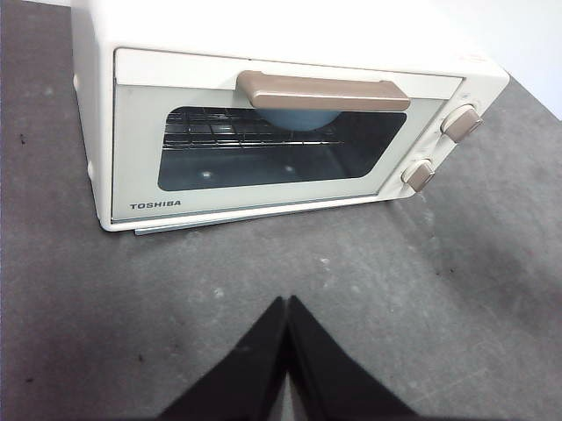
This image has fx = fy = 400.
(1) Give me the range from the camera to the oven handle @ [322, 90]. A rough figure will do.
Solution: The camera is 27 cm from the oven handle @ [322, 90].
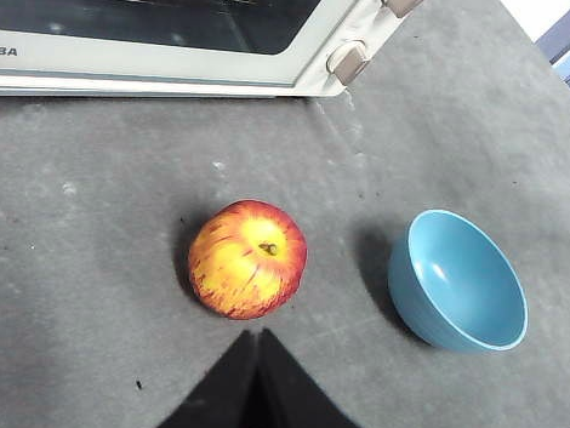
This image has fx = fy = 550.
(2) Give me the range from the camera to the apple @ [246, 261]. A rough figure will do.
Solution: The camera is 33 cm from the apple @ [246, 261].
